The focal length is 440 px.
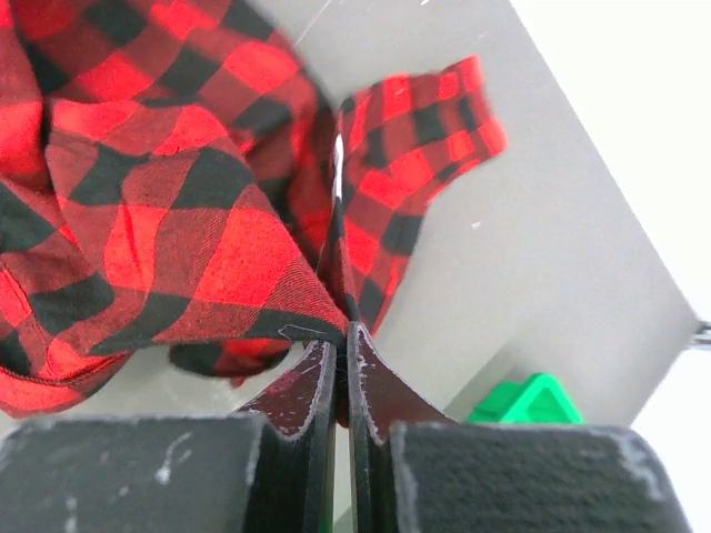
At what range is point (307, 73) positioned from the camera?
0.349 metres

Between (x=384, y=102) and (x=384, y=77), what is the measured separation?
0.047 m

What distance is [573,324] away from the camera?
50.6cm

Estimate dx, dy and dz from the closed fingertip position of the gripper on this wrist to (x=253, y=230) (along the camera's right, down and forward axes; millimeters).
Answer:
(-36, -36, 23)

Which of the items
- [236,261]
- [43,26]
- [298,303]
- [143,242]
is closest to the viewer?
[298,303]

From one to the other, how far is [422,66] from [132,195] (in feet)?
1.156

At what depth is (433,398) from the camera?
42.4 cm

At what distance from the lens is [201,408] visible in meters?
0.344

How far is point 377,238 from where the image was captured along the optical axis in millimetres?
372

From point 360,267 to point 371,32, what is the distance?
0.245 meters

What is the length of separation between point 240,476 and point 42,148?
0.273 m

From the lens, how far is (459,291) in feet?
1.462

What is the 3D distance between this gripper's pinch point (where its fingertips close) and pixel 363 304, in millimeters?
225

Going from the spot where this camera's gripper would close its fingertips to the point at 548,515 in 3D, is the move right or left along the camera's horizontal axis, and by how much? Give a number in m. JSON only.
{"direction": "right", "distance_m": 0.017}

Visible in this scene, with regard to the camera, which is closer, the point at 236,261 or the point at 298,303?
the point at 298,303

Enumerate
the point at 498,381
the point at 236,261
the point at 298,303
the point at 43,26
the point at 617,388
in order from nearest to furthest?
the point at 298,303 < the point at 236,261 < the point at 43,26 < the point at 498,381 < the point at 617,388

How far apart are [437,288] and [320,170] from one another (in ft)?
0.544

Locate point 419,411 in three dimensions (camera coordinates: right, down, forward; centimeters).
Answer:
(1.1, 2.5, 7.7)

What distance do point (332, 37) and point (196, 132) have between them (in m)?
0.262

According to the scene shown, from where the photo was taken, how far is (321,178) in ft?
1.201

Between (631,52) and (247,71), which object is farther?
(631,52)

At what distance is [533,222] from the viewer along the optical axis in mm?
495

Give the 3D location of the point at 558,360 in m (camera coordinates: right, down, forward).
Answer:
(0.230, 0.102, 0.491)

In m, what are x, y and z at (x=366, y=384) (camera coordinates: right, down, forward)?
(0.002, 0.024, 0.091)

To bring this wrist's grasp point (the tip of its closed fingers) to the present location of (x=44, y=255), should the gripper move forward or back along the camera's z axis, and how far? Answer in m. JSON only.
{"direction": "forward", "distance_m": 0.079}

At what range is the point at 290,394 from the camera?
85mm
